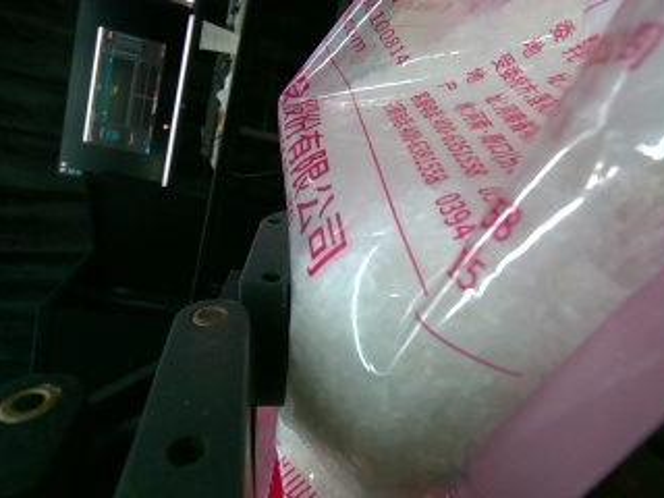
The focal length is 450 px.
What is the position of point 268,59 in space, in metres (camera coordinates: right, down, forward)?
(-0.245, -0.736, 1.736)

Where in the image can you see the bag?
(478, 208)

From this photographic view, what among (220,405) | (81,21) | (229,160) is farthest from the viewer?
(81,21)

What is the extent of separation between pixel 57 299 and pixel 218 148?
2.568 ft

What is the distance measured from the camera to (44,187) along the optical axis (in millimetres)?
1729

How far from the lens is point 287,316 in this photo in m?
0.09

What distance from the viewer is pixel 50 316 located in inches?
55.96

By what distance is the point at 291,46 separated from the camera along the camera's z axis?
68.62 inches

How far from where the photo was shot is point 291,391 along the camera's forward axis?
0.275ft

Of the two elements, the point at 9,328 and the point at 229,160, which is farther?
the point at 9,328

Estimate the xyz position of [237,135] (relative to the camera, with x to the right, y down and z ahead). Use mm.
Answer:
(-252, -301, 1196)

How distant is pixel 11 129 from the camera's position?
1.66m

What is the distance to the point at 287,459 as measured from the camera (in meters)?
0.09

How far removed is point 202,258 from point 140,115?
623 mm

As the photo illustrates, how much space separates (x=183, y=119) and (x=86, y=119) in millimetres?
309

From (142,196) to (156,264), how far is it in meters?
0.27

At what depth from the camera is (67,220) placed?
1.78 meters

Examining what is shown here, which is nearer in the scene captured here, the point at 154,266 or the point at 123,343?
the point at 123,343
